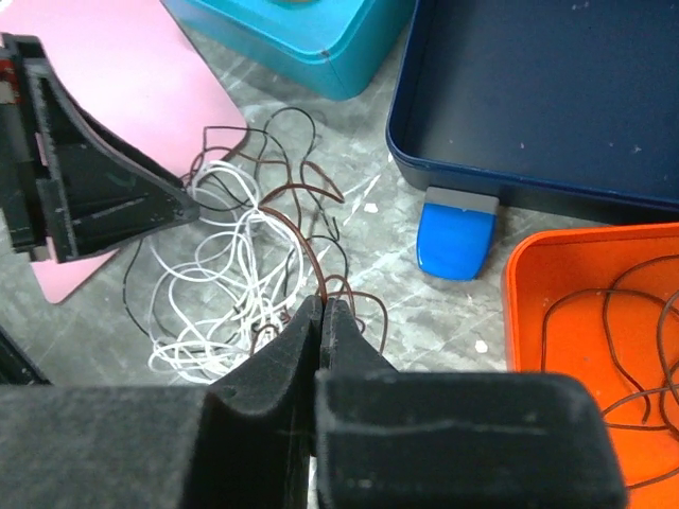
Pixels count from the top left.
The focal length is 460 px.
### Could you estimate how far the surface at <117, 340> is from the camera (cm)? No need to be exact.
about 35 cm

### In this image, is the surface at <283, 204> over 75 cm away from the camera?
no

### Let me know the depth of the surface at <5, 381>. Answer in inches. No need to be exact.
about 14 in

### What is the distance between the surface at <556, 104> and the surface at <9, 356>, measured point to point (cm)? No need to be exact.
about 45 cm

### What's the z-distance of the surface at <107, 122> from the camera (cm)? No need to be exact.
about 38 cm

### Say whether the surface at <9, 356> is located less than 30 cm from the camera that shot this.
no

